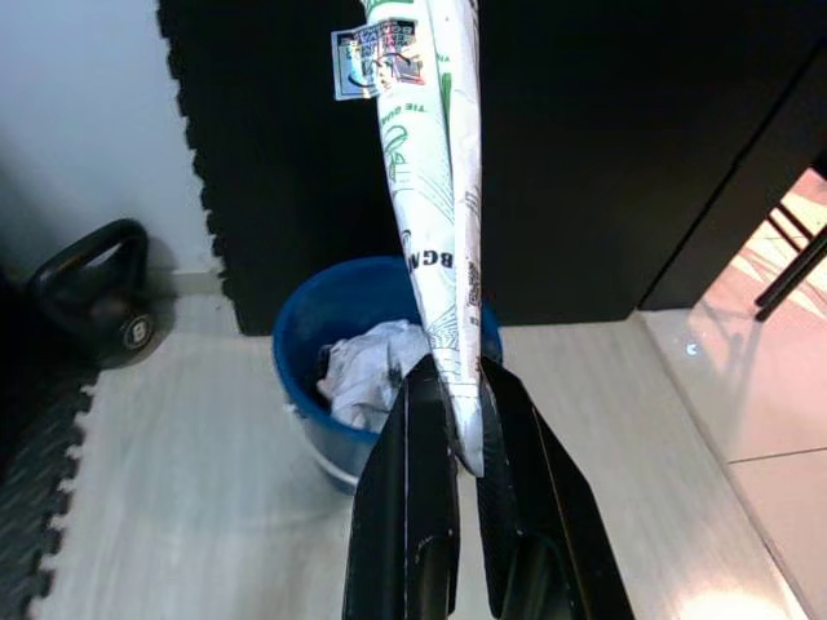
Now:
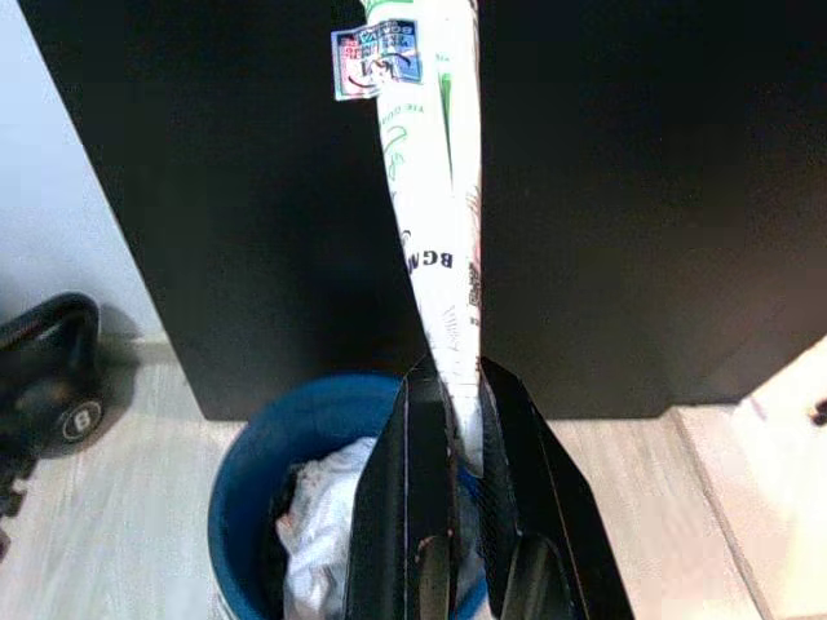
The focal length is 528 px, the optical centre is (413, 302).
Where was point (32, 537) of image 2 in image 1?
[105, 428]
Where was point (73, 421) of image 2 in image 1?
[131, 332]
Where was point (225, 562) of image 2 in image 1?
[292, 384]
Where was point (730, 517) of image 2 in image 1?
[689, 390]
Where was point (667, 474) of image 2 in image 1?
[635, 362]
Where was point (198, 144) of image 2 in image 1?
[260, 55]
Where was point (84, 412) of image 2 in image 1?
[141, 324]
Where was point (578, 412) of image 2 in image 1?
[556, 318]
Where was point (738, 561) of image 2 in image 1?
[696, 422]
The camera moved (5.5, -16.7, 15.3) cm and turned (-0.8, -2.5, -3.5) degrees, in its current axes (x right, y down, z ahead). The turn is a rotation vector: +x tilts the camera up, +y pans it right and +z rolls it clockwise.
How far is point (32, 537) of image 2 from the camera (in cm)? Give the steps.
Same point in image 1: (105, 428)
Lens distortion: small
Without the rotation = (105, 428) rotated by (0.8, 2.5, 3.5) degrees = (129, 399)
Shift in y = 399 - 537 = -138 px
Pixels from centre = 399 - 302 = 97 px
Depth = (focal length * move down - pixels from centre * move ahead) / shift = (528 * (-16.7) - 97 * 15.3) / (-138) = (-8817.6 - 1484.1) / (-138) = -10301.7 / (-138) = 74.7 cm
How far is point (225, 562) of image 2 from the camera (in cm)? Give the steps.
Same point in image 1: (292, 384)
Lens distortion: small
Without the rotation = (292, 384) rotated by (0.8, 2.5, 3.5) degrees = (312, 369)
Shift in y = 369 - 562 = -193 px
Pixels from centre = 369 - 302 = 67 px
Depth = (focal length * move down - pixels from centre * move ahead) / shift = (528 * (-16.7) - 67 * 15.3) / (-193) = (-8817.6 - 1025.1) / (-193) = -9842.7 / (-193) = 51.0 cm
